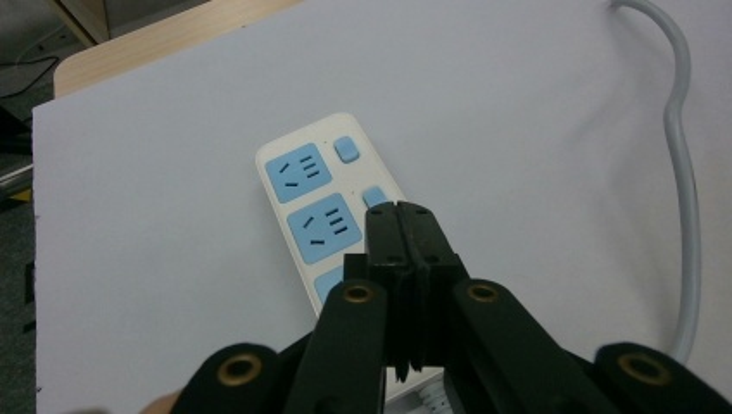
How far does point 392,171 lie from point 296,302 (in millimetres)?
105

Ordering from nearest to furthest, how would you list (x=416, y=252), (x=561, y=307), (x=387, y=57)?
(x=416, y=252), (x=561, y=307), (x=387, y=57)

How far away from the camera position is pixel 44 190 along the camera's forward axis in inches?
11.06

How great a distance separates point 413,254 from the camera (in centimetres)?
8.7

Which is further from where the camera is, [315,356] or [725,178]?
[725,178]

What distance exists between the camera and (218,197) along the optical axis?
26.0cm

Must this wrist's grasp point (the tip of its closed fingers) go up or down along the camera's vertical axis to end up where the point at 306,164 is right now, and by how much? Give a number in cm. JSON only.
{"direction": "up", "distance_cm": 3.3}

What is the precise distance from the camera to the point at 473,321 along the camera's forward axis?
6.4cm

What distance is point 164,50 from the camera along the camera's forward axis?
377 millimetres

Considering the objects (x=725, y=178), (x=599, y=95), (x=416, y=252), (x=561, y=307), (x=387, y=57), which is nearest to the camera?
(x=416, y=252)

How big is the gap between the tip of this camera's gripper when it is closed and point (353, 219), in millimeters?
95

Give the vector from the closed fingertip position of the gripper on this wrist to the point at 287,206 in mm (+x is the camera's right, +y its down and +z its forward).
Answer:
(-55, -8, 103)

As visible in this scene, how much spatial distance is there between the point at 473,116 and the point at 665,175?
0.12 metres

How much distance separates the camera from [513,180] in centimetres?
24.1

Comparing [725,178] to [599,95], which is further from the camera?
[599,95]

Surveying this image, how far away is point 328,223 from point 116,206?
0.17 metres

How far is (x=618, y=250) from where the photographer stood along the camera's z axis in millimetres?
214

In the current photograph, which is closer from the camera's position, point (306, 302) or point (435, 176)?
point (306, 302)

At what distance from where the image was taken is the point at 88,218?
0.26m

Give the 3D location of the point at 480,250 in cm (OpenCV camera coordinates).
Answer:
(6.8, 2.6, 22.1)

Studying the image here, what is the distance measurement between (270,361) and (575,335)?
0.19 meters

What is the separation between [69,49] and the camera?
1436 mm

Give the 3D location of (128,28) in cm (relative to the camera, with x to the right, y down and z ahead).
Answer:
(-92.8, -70.0, 145.2)

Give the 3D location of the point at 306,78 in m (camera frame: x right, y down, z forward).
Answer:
(-0.049, -0.105, 0.306)

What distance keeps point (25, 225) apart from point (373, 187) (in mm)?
1297

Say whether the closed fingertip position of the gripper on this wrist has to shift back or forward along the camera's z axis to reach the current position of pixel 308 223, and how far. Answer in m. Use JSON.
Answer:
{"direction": "forward", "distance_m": 0.096}

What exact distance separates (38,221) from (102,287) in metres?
0.09
